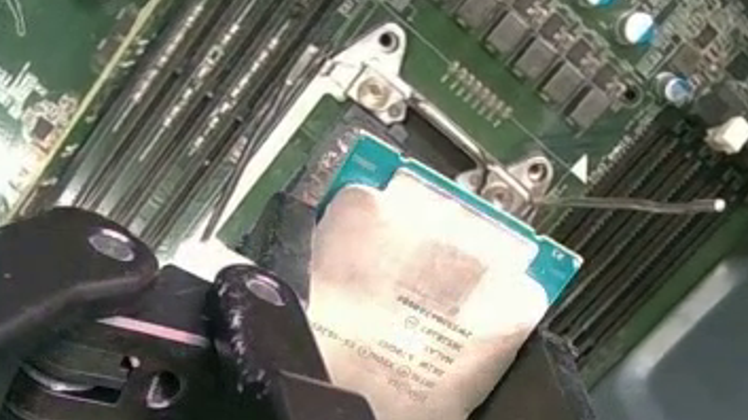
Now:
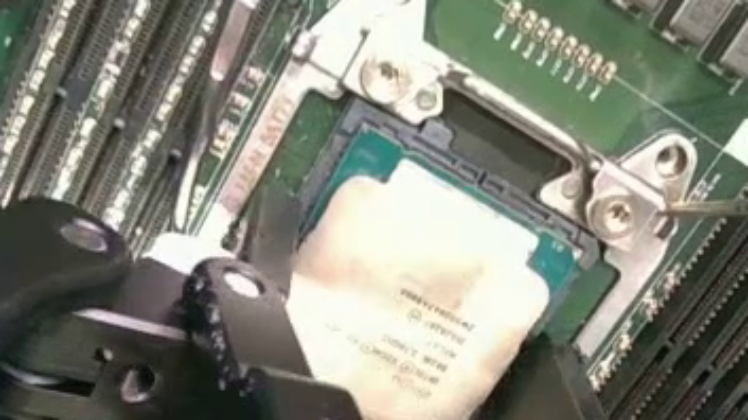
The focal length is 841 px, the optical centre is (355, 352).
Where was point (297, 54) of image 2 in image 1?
[323, 71]
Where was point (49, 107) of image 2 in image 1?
[169, 78]
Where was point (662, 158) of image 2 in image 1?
[532, 169]
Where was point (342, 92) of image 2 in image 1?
[345, 98]
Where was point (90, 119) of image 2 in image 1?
[190, 88]
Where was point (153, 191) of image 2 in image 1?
[221, 139]
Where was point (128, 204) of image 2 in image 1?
[203, 145]
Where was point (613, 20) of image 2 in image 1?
[511, 82]
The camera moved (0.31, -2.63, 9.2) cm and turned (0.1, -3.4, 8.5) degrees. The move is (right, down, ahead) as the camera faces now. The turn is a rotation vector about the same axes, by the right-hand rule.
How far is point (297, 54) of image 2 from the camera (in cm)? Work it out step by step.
In image 1: (323, 71)
Lens distortion: small
With the camera's turn undone = (323, 71) rotated by (-0.1, 3.4, -8.5) degrees = (332, 77)
Shift in x = 332 - 297 = 35 px
Pixels from centre = 332 - 355 = -23 px
Depth = (focal length * move right - pixels from centre * move ahead) / shift = (841 * 0.31 - (-23) * 9.2) / 35 = (260.71 - (-211.6)) / 35 = 472.31 / 35 = 13.5 cm
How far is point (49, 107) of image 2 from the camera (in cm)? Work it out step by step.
In image 1: (169, 78)
Lens distortion: small
With the camera's turn undone = (169, 78) rotated by (-0.1, 3.4, -8.5) degrees = (183, 109)
Shift in x = 183 - 49 = 134 px
Pixels from centre = 183 - 355 = -172 px
Depth = (focal length * move right - pixels from centre * move ahead) / shift = (841 * 0.31 - (-172) * 9.2) / 134 = (260.71 - (-1582.4)) / 134 = 1843.11 / 134 = 13.8 cm
